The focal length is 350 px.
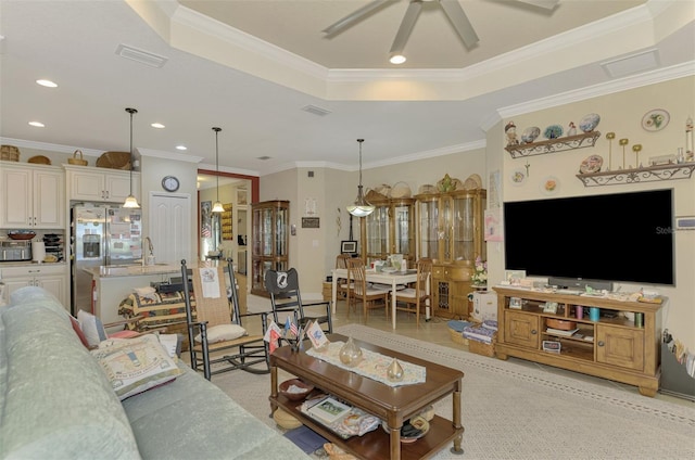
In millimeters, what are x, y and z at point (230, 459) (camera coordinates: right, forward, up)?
(-393, 1195, -774)

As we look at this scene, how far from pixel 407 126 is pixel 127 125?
11.9ft

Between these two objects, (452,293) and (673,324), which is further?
(452,293)

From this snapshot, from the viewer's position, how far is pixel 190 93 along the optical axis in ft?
11.6

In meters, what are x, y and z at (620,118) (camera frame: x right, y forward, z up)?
(2.53, 3.29, 1.03)

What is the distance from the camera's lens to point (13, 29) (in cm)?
243

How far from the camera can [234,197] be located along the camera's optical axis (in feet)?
30.0

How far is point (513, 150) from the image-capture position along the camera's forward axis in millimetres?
3912

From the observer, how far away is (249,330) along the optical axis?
4.72m

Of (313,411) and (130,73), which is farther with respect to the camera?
(130,73)

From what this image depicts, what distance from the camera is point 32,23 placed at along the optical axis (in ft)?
7.75

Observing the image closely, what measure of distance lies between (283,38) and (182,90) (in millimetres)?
1169

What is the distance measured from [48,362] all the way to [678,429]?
350cm

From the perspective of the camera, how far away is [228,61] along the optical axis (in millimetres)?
2977

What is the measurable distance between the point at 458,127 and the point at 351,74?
6.02ft

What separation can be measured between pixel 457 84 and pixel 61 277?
6002 mm

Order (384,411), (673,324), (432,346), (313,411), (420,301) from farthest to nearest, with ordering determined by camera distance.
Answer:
1. (420,301)
2. (432,346)
3. (673,324)
4. (313,411)
5. (384,411)

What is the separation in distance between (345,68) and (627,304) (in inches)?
130

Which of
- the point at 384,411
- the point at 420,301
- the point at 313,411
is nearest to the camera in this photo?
the point at 384,411

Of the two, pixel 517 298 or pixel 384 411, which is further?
pixel 517 298

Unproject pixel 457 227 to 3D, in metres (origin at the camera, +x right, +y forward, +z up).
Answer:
(1.74, 5.59, 0.04)

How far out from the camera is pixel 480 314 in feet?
14.6

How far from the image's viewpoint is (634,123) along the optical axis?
126 inches
